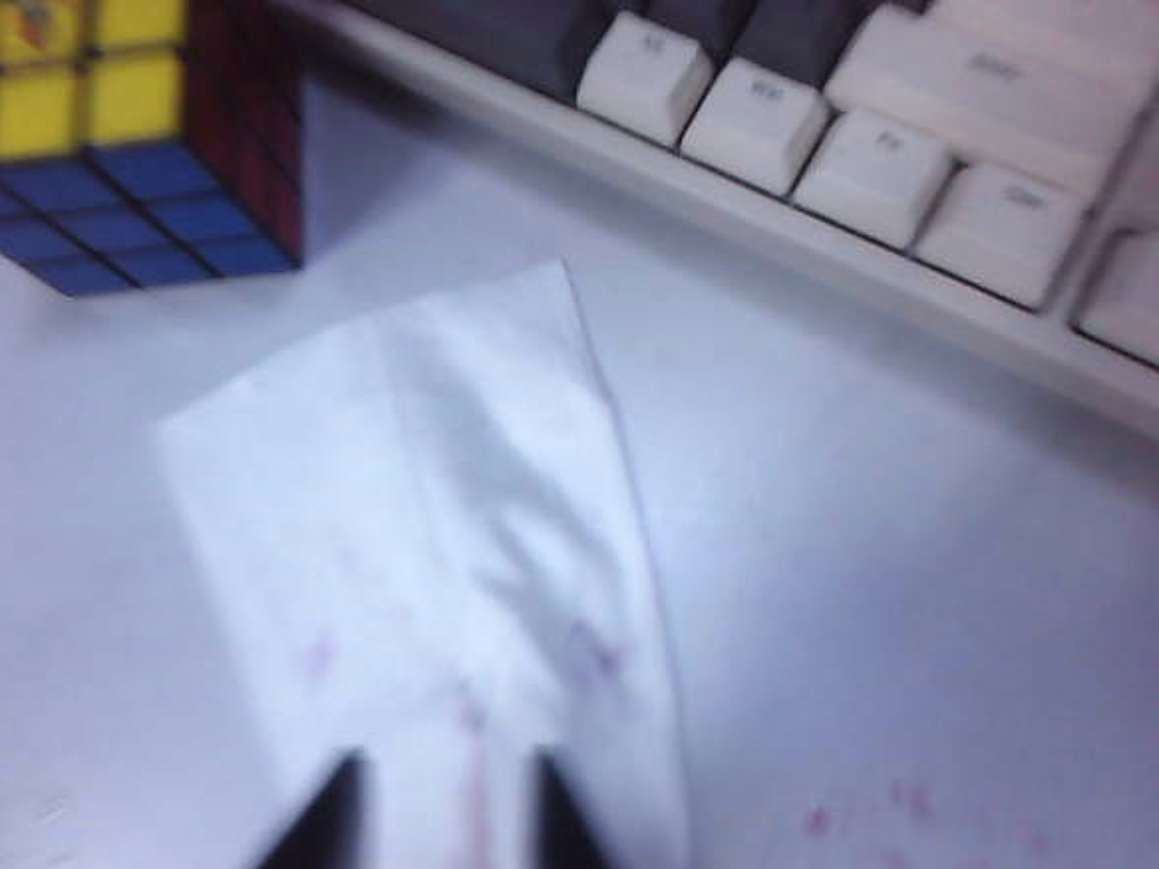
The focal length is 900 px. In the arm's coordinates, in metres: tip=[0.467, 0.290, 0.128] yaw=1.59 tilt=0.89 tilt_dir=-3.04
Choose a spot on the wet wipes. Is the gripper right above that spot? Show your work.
Wet wipes: at (436, 571)
Going straight down, the gripper lands at: (539, 746)
Gap right in the picture: about -0.023 m
Gap up in the picture: about 0.034 m
Picture right, in the arm's axes = (cos(yaw), sin(yaw)) = (cos(1.59), sin(1.59)) = (-0.019, 1.000)
Picture up, in the arm's axes = (-sin(yaw), cos(yaw)) = (-1.000, -0.019)
Move = gap right * picture right + gap up * picture up = -0.023 * (-0.019, 1.000) + 0.034 * (-1.000, -0.019) = (-0.034, -0.024) m
Goal = tip + move = (0.467, 0.290) + (-0.034, -0.024) = (0.433, 0.266) m
Distance to move = sqrt((-0.034)^2 + (-0.024)^2) = 0.042 m
Lined up (within 0.02 m)? 0.042 >= 0.02, so no
